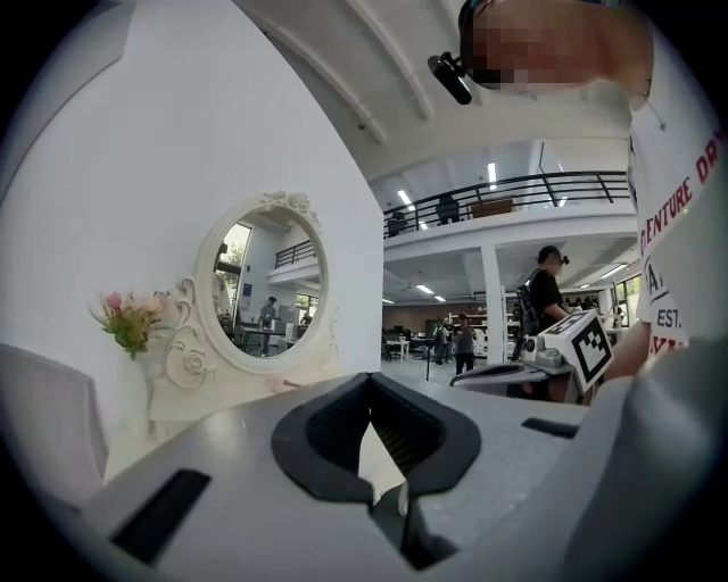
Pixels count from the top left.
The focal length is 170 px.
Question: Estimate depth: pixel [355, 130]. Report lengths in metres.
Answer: 3.56 metres

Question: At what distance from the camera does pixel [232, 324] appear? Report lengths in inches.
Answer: 19 inches

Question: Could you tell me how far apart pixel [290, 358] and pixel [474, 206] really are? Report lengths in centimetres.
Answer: 367 centimetres

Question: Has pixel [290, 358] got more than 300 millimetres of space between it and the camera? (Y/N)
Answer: Y

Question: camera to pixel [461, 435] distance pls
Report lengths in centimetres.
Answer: 4 centimetres

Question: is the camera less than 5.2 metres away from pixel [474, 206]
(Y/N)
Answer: Y

